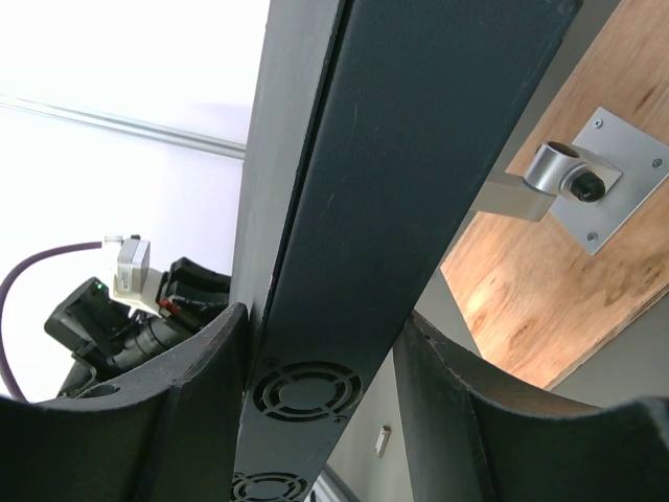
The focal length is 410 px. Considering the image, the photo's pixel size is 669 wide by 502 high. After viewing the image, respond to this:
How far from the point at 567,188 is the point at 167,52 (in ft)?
2.172

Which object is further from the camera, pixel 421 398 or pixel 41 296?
pixel 41 296

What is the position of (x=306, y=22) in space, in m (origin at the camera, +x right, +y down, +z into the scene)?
(-0.007, -0.057, 0.099)

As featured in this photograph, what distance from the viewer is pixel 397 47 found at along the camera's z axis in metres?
0.073

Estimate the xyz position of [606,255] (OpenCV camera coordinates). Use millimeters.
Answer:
(233, 1, 347)

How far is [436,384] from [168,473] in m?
0.055

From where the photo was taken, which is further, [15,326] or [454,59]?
[15,326]

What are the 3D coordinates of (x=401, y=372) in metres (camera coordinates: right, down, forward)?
(0.021, 0.037, 0.128)

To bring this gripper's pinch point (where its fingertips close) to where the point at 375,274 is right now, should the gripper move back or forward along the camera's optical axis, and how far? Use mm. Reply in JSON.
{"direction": "back", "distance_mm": 40}

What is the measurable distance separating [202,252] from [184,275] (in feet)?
1.874

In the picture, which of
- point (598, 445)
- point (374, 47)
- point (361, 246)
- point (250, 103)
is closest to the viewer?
point (598, 445)

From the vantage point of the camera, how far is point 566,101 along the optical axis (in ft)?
1.369

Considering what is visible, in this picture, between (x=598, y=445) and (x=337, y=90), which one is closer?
(x=598, y=445)

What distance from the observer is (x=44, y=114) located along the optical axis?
88.7 centimetres

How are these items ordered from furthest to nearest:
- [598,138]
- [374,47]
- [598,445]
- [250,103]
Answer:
[250,103], [598,138], [374,47], [598,445]

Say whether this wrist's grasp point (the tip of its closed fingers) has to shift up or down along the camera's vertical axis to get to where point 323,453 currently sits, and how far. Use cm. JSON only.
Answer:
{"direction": "down", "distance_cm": 6.4}

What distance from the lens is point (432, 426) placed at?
0.093 m

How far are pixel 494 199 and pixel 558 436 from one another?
1.076ft

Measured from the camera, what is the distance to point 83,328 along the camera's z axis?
1.391ft

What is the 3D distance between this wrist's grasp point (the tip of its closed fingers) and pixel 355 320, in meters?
0.031

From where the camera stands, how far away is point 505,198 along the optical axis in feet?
1.138

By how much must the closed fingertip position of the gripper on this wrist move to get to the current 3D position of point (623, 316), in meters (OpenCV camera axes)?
(0.237, 0.030, 0.177)

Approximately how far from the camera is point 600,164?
1.106 feet

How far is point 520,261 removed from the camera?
0.438 m

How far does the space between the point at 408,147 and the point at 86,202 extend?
1.003 m

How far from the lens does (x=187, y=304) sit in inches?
16.32
